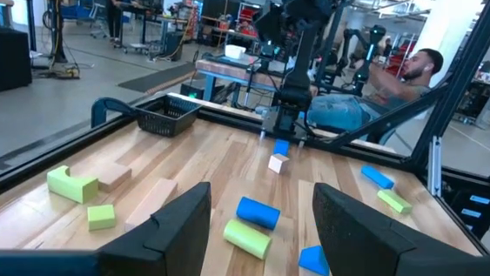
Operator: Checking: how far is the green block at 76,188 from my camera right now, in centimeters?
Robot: 38.5 cm
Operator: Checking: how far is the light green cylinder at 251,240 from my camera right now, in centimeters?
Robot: 36.7 cm
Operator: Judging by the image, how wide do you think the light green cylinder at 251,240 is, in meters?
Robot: 0.028 m
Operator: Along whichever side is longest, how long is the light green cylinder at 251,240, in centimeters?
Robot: 6.4 cm
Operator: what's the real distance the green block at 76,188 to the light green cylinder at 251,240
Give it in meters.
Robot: 0.250 m
